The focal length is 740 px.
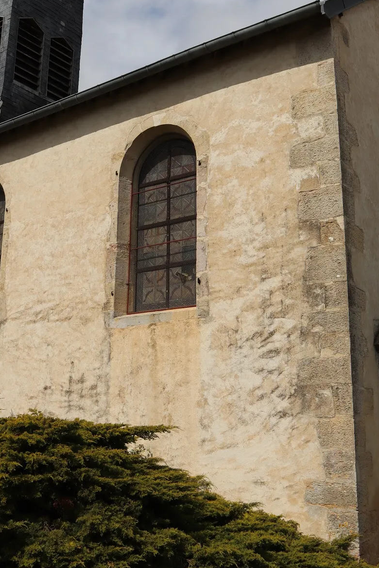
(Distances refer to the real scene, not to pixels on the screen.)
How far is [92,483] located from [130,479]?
12.7 inches

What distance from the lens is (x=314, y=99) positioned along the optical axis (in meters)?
7.61

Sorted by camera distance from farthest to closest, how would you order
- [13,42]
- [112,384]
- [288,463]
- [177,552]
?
[13,42], [112,384], [288,463], [177,552]

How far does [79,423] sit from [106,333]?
239cm

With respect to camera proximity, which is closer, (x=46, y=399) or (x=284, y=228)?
(x=284, y=228)

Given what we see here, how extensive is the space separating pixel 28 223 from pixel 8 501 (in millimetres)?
5301

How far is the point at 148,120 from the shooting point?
9021 mm

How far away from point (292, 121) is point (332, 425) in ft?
10.2

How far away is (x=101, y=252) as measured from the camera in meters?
9.06

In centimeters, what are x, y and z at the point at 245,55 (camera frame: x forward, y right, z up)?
(821, 63, 259)

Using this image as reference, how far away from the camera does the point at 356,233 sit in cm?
745

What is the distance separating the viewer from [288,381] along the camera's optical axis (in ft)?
23.5

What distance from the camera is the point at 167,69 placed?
881 centimetres

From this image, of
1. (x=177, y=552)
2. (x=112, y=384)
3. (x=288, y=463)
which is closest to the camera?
(x=177, y=552)

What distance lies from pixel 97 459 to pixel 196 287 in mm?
2730

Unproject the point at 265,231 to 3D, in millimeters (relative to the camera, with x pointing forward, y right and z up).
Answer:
(7628, 777, 543)

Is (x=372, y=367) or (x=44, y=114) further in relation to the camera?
(x=44, y=114)

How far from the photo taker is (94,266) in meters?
9.08

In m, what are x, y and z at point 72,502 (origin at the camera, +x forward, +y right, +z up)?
(5.68, -0.89, -1.65)

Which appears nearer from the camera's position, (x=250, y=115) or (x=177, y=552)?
(x=177, y=552)

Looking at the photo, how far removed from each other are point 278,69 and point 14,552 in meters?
5.45

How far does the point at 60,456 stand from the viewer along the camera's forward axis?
5758mm

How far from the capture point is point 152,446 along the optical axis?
313 inches
